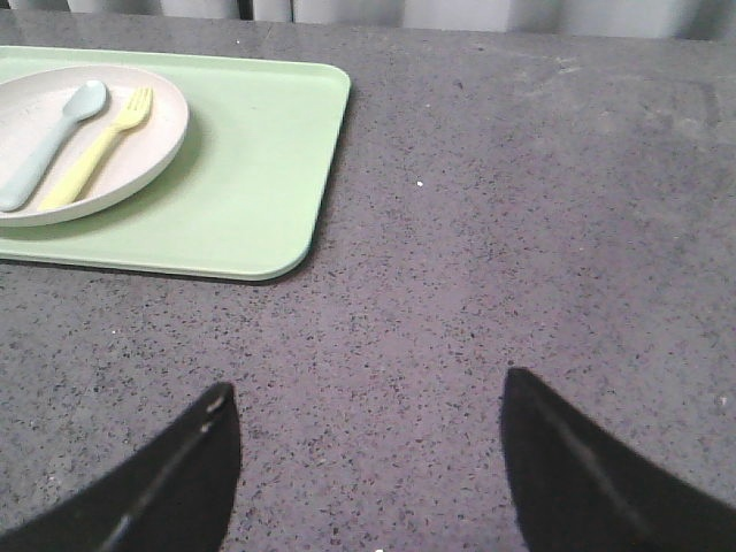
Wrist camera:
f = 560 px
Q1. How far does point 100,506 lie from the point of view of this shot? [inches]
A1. 2.8 inches

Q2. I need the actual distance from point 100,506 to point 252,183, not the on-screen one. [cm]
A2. 37.7 centimetres

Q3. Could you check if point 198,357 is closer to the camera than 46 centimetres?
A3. yes

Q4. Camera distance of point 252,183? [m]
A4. 0.433 metres

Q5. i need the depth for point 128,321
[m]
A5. 0.346 metres

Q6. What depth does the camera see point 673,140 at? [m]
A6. 0.470 metres

